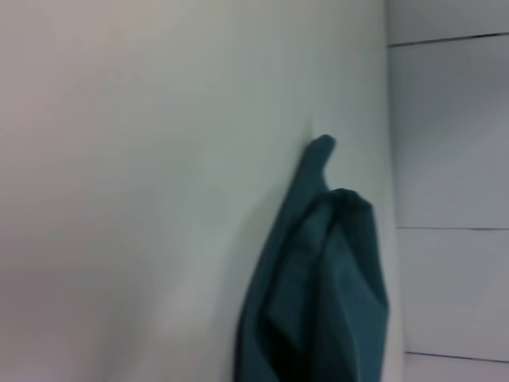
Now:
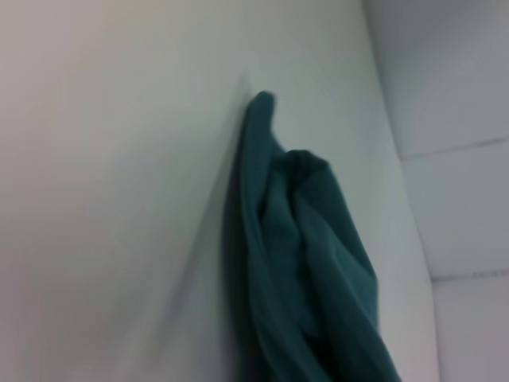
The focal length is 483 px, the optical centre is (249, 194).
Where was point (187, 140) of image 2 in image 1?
[271, 161]
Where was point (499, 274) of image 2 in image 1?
[469, 358]
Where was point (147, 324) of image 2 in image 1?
[229, 301]
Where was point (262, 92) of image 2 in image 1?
[324, 135]
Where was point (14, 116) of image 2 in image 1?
[191, 110]
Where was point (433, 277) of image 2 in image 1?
[405, 349]
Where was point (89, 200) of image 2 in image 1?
[215, 188]
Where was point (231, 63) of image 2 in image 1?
[304, 106]
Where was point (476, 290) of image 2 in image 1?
[445, 369]
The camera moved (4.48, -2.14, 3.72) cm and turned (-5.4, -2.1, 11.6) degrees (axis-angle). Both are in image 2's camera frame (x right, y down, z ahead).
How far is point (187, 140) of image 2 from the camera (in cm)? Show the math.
Match in image 1: (271, 161)
Lens distortion: small
Without the rotation = (271, 161) rotated by (5.4, 2.1, -11.6) degrees = (277, 109)
Parallax in x = 277 - 187 = 90 px
Pixels from centre = 277 - 249 = 28 px
Depth = (focal length · move right - pixels from centre · move ahead) / parallax = (483 · 4.48 - 28 · 3.72) / 90 = (2163.84 - 104.16) / 90 = 2059.68 / 90 = 22.9 cm
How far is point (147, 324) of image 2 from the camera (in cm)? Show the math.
Match in image 1: (229, 301)
Lens distortion: small
Without the rotation = (229, 301) rotated by (5.4, 2.1, -11.6) degrees = (264, 254)
Parallax in x = 264 - 147 = 117 px
Pixels from centre = 264 - 249 = 15 px
Depth = (focal length · move right - pixels from centre · move ahead) / parallax = (483 · 4.48 - 15 · 3.72) / 117 = (2163.84 - 55.8) / 117 = 2108.04 / 117 = 18.0 cm
